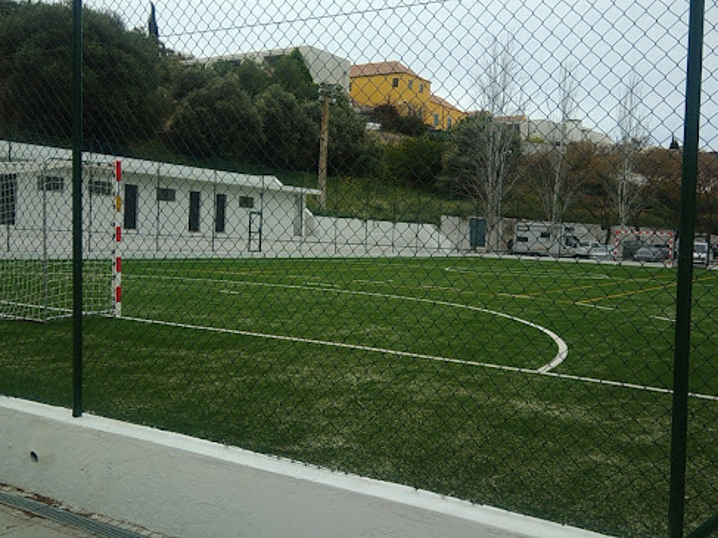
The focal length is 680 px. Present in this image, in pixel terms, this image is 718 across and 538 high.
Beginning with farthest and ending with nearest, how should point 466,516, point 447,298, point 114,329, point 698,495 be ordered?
point 447,298, point 114,329, point 698,495, point 466,516

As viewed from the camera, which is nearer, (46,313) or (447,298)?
(46,313)

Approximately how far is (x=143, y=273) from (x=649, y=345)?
12075 mm

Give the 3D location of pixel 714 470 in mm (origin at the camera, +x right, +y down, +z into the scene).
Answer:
(2080, 1183, 3909)

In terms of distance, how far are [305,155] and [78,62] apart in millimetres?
1353

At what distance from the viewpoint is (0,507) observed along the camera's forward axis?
3533 millimetres

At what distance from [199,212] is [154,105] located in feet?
20.0

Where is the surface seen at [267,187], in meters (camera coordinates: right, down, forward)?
(-0.65, -0.58, 4.91)

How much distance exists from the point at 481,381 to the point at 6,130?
5.48 m

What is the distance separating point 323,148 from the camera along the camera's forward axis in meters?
3.53

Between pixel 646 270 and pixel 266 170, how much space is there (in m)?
2.33

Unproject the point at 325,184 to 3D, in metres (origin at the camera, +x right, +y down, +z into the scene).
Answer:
(-0.18, -0.46, 3.71)

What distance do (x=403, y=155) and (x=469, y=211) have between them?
474mm

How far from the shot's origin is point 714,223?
2721 mm

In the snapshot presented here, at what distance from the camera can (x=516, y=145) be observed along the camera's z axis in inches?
122

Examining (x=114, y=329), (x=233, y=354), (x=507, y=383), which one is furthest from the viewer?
(x=114, y=329)

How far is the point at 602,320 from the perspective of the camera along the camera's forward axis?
1122cm

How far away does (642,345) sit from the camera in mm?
8608

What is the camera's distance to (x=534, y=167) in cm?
301

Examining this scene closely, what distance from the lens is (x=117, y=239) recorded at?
29.5 ft

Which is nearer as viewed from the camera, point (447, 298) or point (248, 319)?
point (248, 319)

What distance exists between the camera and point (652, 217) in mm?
2811
